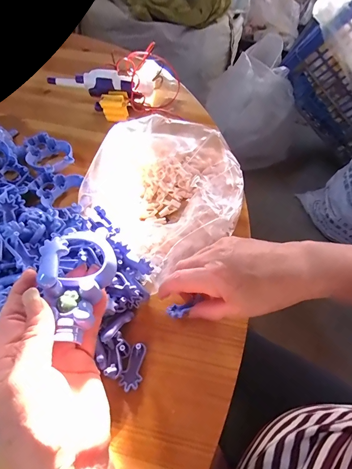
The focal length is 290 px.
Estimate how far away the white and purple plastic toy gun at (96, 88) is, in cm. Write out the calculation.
Opposite edges: (51, 76), (122, 121)
True span ≈ 13.6 cm
Span in the image = √((122 - 51)² + (121 - 76)²) = 84 px
Distance from the camera = focal length × true span / span in the image = 290 × 13.6 / 84 = 47.0 cm
